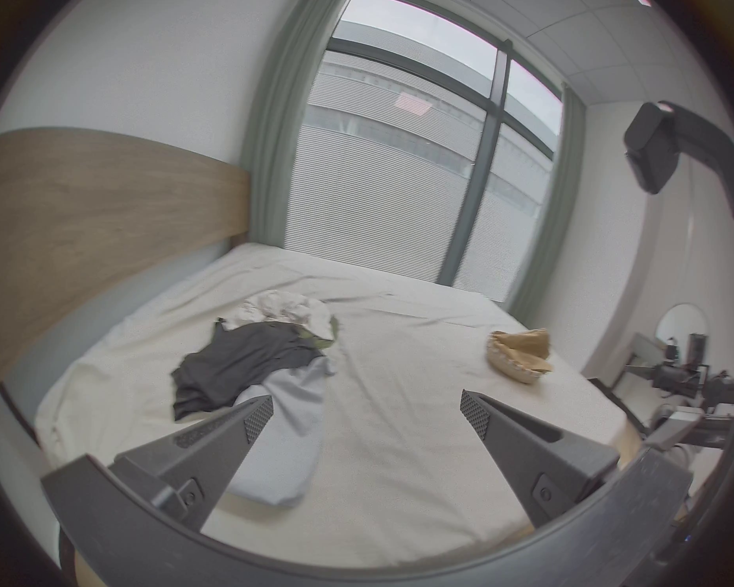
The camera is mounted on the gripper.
Input: The spot at (303, 251) — depth? In centimetres, please. Format: JSON
Output: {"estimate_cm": 146}
Input: What's the camera depth reading for the spot at (540, 256)? In centimetres, please. Format: JSON
Output: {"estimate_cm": 156}
Input: Roughly how much farther back than the spot at (501, 366) is the spot at (354, 141)? In centimetres, please. Format: JSON
Output: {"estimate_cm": 63}
Input: Roughly how much farther back than the spot at (358, 366) is the spot at (403, 229)? In centimetres, please. Format: JSON
Output: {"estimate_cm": 103}
